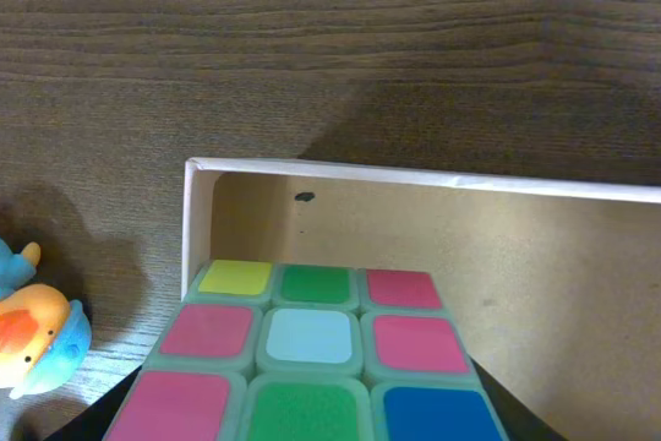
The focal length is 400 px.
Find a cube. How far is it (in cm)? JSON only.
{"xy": [310, 341], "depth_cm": 7.4}
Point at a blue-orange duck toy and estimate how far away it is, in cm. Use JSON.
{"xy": [23, 330], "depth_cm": 19.2}
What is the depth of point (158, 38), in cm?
19.6
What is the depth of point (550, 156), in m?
0.163
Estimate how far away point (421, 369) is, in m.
0.068
